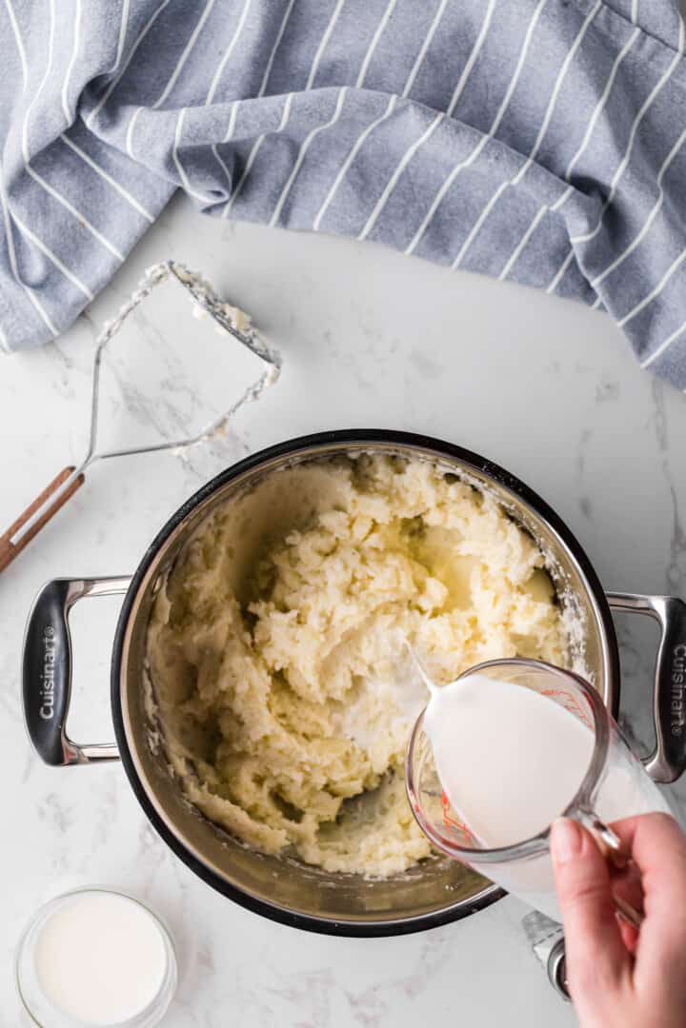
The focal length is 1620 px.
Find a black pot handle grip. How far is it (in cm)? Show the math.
Location: (56, 670)
Endpoints: (52, 765), (63, 580)
Span in the image = sqrt((63 - 52)**2 + (765 - 580)**2) = 185 px
Real span ~ 9.3 cm
Distance from the camera = focal length * real span / span in the image = 1620 * 9.3 / 185 = 81.4 cm
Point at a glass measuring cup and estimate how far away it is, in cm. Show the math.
Location: (588, 803)
Endpoints: (430, 840), (630, 749)
Span in the image = sqrt((630 - 430)**2 + (840 - 749)**2) = 220 px
Real span ~ 9.3 cm
Distance from the camera = focal length * real span / span in the image = 1620 * 9.3 / 220 = 68.5 cm
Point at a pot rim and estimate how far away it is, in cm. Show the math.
Location: (299, 449)
Endpoints: (242, 906), (439, 441)
Span in the image = sqrt((439 - 242)**2 + (906 - 441)**2) = 505 px
Real span ~ 24.5 cm
Distance from the camera = focal length * real span / span in the image = 1620 * 24.5 / 505 = 78.6 cm
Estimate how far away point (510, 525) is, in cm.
84.8
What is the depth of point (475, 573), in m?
0.866
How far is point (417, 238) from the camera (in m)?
0.896
